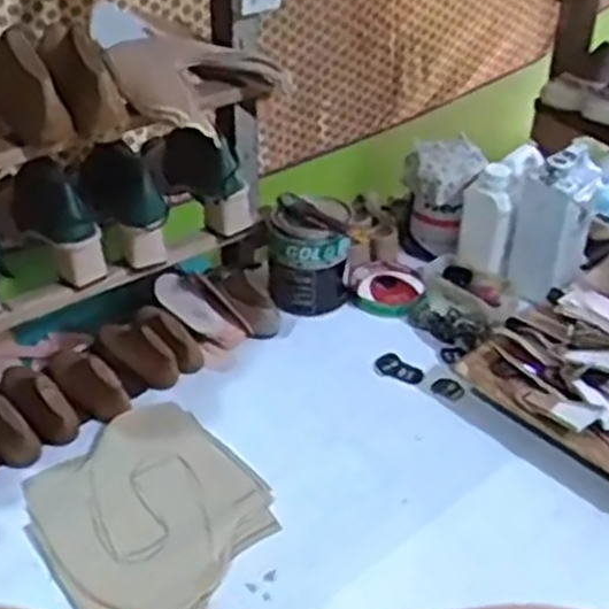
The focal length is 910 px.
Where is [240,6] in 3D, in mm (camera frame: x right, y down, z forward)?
(-77, -359, 1073)

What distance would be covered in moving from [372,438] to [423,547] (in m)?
0.149

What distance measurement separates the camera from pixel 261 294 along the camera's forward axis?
115.6cm

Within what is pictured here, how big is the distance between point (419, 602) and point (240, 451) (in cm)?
25.3

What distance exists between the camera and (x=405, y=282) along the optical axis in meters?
1.250

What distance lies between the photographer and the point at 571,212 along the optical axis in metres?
1.152

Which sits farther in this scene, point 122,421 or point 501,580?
point 122,421

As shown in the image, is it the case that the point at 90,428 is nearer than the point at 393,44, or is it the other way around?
the point at 90,428

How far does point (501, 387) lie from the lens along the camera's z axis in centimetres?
104.0

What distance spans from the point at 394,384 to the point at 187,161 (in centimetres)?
37.7

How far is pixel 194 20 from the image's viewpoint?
1.354 m

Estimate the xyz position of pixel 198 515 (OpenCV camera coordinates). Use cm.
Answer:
(-10.8, 21.4, 93.5)

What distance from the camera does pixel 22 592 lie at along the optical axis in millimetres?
858

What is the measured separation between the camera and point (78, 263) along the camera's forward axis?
3.474 ft

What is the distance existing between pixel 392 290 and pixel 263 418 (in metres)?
0.288

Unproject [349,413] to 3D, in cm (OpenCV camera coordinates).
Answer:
(5.3, 12.7, 107.3)

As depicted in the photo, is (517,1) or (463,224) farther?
(517,1)

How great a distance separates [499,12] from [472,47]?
0.282ft

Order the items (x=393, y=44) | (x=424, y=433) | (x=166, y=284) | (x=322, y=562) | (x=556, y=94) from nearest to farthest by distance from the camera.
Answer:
1. (x=322, y=562)
2. (x=424, y=433)
3. (x=166, y=284)
4. (x=556, y=94)
5. (x=393, y=44)

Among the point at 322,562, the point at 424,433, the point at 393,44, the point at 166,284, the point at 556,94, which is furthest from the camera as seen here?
the point at 393,44

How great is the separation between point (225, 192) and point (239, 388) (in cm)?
24.6

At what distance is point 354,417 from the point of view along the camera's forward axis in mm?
1064

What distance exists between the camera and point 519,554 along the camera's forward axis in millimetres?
941
